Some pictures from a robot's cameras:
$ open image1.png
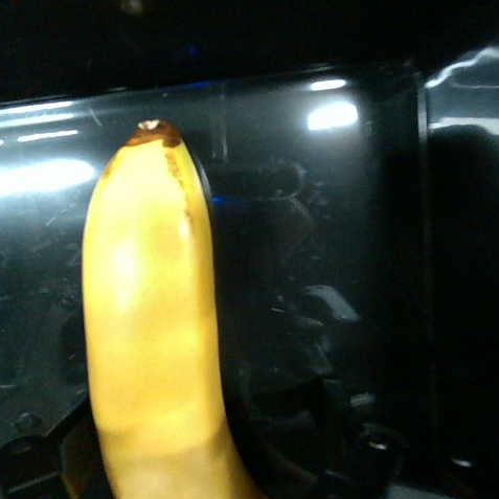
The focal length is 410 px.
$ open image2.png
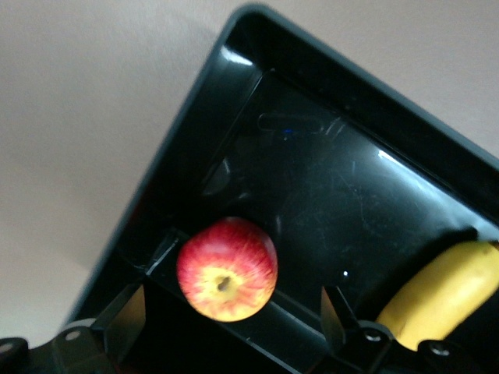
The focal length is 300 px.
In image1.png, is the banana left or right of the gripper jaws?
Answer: left
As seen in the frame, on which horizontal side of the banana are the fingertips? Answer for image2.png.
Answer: left
